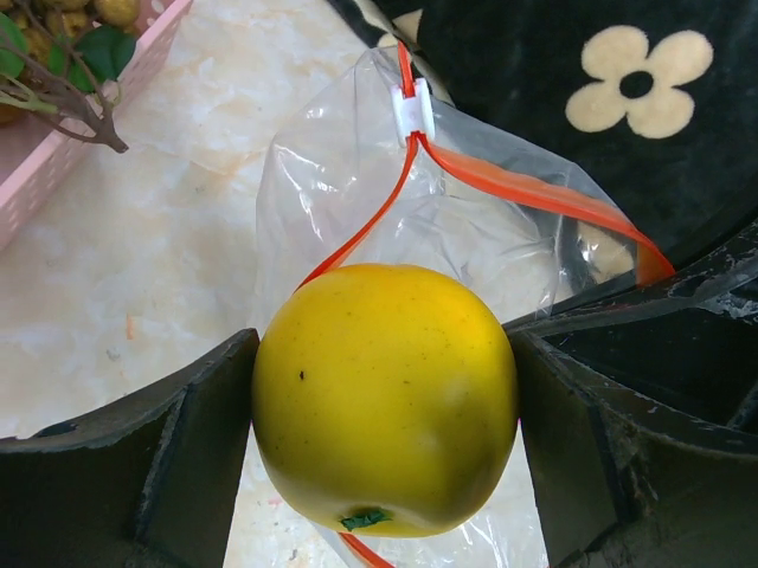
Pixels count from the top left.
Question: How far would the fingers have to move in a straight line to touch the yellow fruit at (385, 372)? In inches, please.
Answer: 1.7 in

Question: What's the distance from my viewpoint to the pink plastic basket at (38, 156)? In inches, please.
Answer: 7.7 in

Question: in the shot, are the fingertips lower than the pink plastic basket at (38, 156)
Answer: yes

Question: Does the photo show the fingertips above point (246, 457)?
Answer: yes

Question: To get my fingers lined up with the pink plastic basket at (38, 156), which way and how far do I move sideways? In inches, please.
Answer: left by 5.9 in

